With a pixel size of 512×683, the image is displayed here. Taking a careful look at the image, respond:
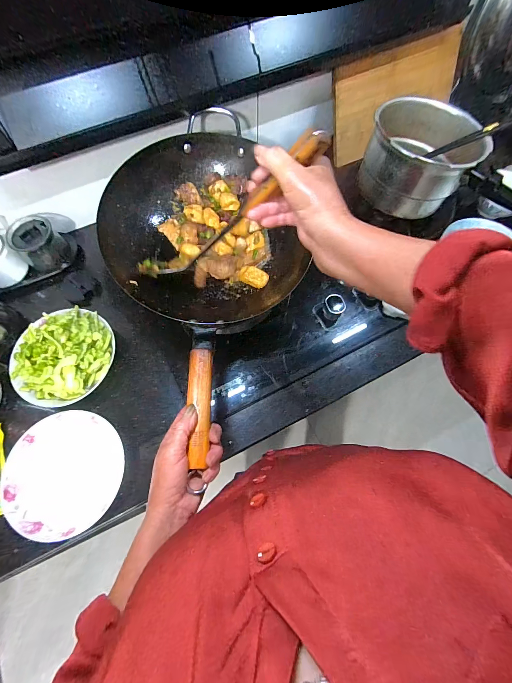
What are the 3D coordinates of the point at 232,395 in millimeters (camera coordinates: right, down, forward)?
(-41, 95, 523)

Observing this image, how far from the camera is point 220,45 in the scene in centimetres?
46.5

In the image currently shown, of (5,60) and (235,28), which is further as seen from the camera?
(235,28)

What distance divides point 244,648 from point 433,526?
112 millimetres

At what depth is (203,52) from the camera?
1.513 ft

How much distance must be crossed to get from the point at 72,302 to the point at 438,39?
91.2 cm

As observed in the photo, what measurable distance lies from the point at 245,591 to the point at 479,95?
43.43 inches

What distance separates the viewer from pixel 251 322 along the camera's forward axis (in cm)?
54.4

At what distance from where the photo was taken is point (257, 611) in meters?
0.153

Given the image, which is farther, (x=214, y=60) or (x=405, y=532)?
(x=214, y=60)

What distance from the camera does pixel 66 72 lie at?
1.375 feet

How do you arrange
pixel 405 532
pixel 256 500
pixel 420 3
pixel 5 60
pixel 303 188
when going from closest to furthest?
pixel 405 532
pixel 256 500
pixel 303 188
pixel 5 60
pixel 420 3

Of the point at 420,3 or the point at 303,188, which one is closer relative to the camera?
the point at 303,188

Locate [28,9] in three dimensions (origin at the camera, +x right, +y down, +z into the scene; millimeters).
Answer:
(-282, -412, 371)

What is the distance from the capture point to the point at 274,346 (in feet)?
1.799

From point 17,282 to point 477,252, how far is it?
72.8 cm

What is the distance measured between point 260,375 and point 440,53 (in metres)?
0.784

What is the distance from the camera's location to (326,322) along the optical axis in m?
0.570

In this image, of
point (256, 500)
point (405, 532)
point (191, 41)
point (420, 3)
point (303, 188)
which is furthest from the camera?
point (420, 3)

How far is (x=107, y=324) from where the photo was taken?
538mm

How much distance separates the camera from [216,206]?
0.540 meters

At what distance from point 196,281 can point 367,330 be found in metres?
0.322

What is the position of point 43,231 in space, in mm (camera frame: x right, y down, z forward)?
(-400, -206, 562)
